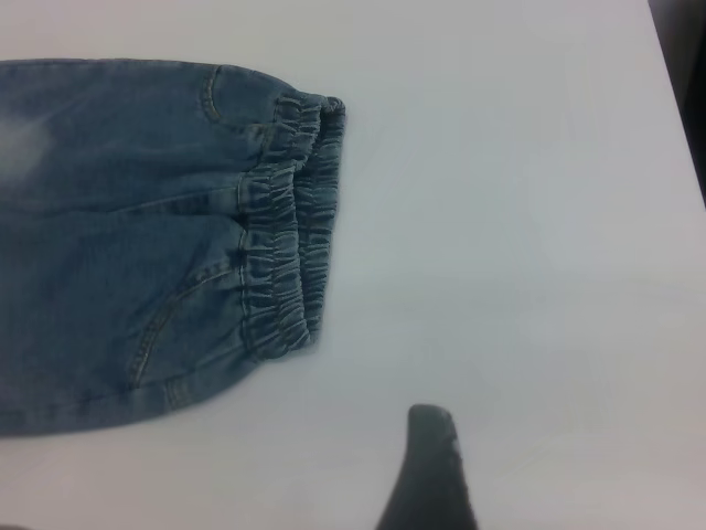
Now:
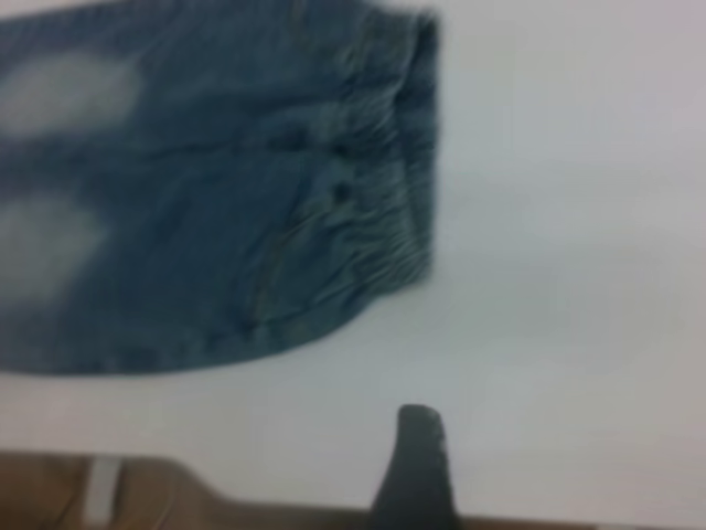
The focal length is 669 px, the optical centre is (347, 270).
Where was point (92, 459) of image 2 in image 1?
out of view
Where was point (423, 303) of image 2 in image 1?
[308, 369]
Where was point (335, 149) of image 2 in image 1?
[235, 217]
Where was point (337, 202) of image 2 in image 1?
[232, 267]
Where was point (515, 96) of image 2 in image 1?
[408, 181]
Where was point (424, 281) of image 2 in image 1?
[309, 347]
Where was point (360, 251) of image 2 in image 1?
[250, 315]
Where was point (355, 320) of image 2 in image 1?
[239, 385]
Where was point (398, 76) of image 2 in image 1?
[302, 155]
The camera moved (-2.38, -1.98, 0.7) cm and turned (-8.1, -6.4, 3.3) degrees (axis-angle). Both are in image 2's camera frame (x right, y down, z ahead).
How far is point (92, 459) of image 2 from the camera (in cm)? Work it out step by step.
Same point in image 1: out of view, so can't triangulate
Depth by eye ≈ 47.8 cm
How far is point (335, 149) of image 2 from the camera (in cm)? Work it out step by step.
Same point in image 1: (235, 217)
Lens distortion: small
With the camera's turn undone = (235, 217) rotated by (8.1, 6.4, -3.3) degrees = (304, 126)
Disparity in x = 304 - 335 = -31 px
Pixels from centre = 304 - 347 = -43 px
Depth = (focal length × move right - pixels from centre × move ahead) / disparity = (669 × (-2.38) - (-43) × 0.7) / (-31) = (-1592.22 - (-30.1)) / (-31) = -1562.12 / (-31) = 50.4 cm
